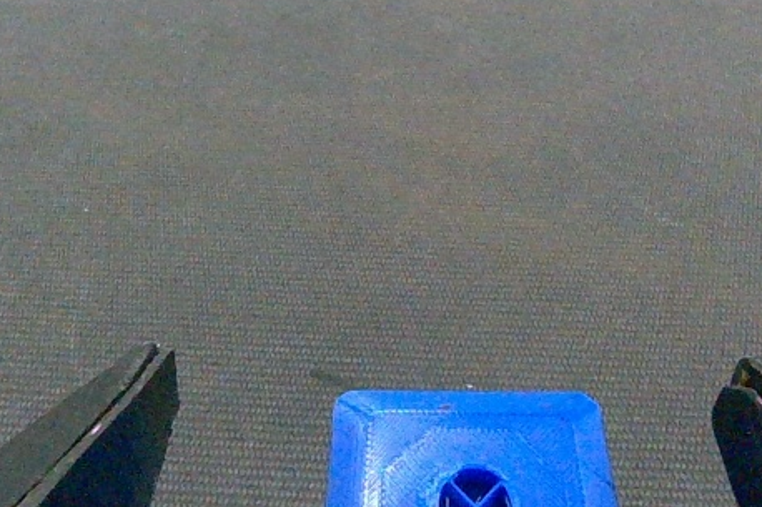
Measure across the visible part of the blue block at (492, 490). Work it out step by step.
True size ~ 4.4 cm
Endpoints: (328, 490), (613, 490)
Size in pixels = 613 - 328 = 285 px
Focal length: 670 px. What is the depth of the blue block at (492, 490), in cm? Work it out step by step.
Distance = focal length * true size / size in pixels = 670 * 4.4 / 285 = 10.3 cm
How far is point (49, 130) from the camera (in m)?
0.28
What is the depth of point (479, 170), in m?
0.25
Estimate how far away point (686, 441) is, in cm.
17.8
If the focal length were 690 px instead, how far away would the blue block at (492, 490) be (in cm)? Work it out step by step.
Distance = focal length * true size / size in pixels = 690 * 4.4 / 285 = 10.7 cm
